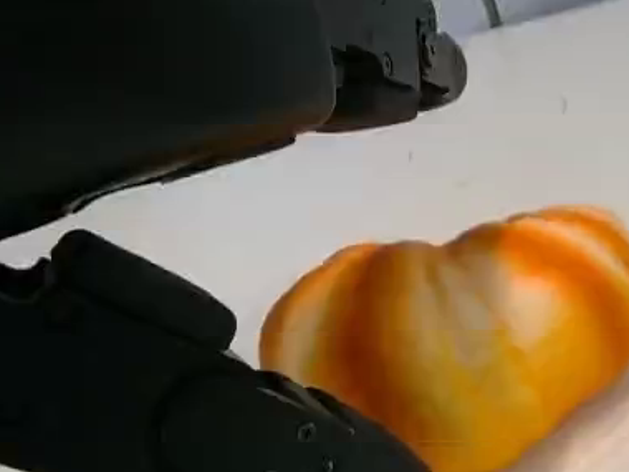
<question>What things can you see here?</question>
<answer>A black gripper, a bread-like orange object, a pale surface</answer>
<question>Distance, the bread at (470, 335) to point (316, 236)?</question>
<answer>It comes to 16.8 centimetres.</answer>
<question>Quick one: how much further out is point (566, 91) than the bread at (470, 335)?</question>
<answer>About 17.8 centimetres.</answer>
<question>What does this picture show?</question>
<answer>It shows a black gripper close to a lobed, golden-orange object that looks like bread, with a whitish surface behind it.</answer>
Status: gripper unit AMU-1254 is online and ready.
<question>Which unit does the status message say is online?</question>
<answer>AMU-1254</answer>
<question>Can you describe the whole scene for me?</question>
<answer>Black gripper parts fill the left side and reach across the top and bottom of the view. To the right is a puffy, golden-orange object that looks like a bread roll, resting on or held over a pale surface. A bit of what looks like skin shows at the lower right corner.</answer>
